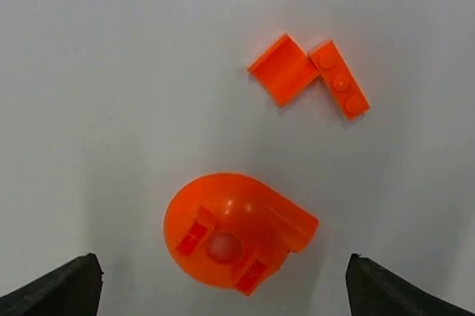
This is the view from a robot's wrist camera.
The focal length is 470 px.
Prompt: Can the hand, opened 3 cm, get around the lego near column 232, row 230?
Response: No.

